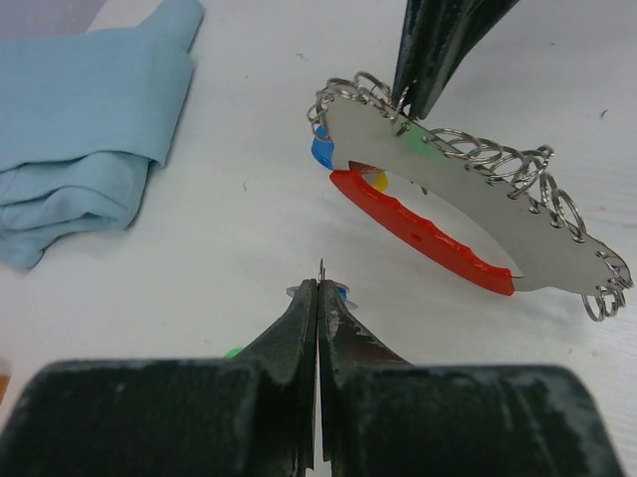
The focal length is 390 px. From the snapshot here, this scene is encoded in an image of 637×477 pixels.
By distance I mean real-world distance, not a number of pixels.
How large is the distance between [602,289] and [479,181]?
0.07 meters

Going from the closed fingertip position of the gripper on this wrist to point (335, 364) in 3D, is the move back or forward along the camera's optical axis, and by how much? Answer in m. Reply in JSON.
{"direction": "back", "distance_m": 0.077}

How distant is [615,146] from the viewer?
22.0 cm

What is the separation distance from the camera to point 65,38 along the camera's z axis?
0.40 metres

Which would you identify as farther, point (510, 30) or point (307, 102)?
point (307, 102)

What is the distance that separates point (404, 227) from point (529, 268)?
62 mm

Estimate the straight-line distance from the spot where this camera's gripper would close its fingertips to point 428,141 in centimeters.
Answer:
7.0

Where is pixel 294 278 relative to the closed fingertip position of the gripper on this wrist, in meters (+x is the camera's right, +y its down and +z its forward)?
(-0.018, 0.008, 0.113)

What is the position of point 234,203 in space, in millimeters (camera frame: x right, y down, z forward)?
(-72, -27, 309)

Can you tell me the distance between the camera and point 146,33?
369mm

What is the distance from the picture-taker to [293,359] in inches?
3.00

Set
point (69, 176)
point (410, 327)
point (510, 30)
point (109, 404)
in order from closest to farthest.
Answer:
point (109, 404), point (410, 327), point (510, 30), point (69, 176)

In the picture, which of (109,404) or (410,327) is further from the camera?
(410,327)

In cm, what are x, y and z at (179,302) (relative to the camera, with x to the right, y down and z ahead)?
(-10.9, 4.9, 29.0)

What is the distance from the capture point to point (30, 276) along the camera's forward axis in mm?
368

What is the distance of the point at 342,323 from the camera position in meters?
0.10

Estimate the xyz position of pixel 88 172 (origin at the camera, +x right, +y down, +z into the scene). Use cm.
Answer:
(-19.6, -5.4, 31.9)

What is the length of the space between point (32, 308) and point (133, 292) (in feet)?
0.39

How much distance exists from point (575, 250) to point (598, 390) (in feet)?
0.25

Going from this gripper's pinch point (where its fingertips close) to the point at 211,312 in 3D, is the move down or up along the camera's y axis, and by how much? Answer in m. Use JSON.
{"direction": "down", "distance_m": 0.034}

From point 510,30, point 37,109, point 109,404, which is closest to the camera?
point 109,404

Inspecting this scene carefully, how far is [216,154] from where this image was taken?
340mm

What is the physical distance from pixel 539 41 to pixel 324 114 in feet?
0.64

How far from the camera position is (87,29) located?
0.56 m

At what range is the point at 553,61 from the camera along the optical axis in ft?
0.84

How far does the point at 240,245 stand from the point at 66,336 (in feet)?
0.57

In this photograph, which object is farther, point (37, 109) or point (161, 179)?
point (37, 109)
